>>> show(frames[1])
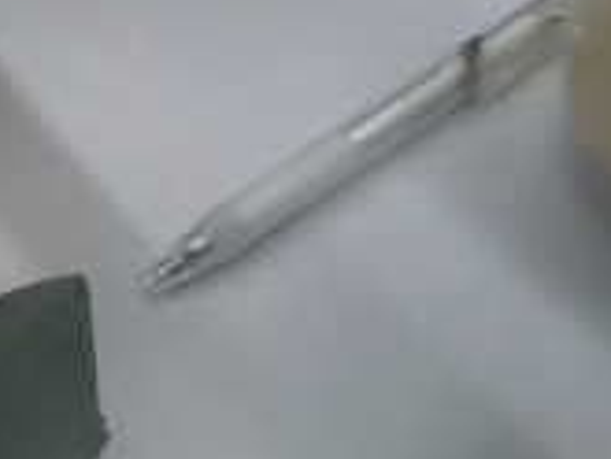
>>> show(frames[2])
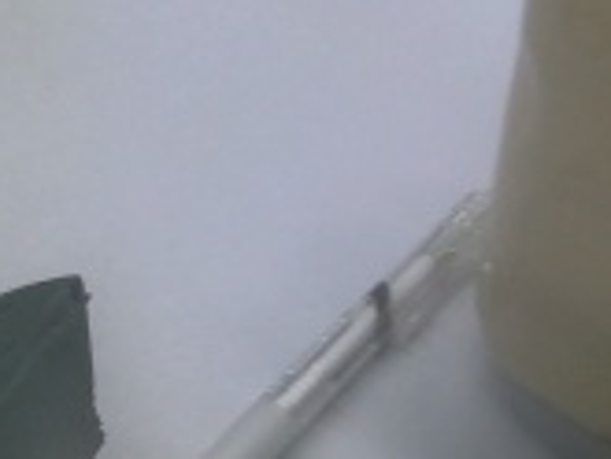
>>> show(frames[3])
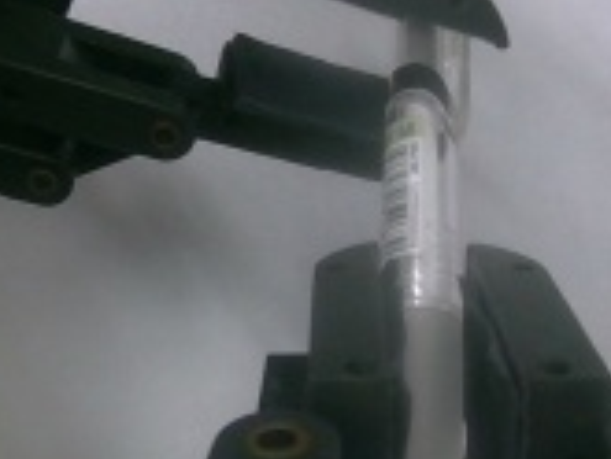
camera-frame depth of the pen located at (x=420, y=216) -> It's about 9.5 centimeters away.
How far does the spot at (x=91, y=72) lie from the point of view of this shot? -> That's 13.1 centimeters.
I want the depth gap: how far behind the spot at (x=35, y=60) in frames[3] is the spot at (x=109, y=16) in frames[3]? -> By about 11.4 centimeters.
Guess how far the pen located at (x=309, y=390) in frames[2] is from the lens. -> Looks like 18.1 centimeters.
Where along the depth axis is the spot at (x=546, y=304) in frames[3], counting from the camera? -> 8.6 centimeters or so.
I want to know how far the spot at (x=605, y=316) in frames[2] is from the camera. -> I'd say 14.4 centimeters.
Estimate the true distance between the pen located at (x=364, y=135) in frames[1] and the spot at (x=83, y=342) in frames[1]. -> It comes to 10.3 centimeters.
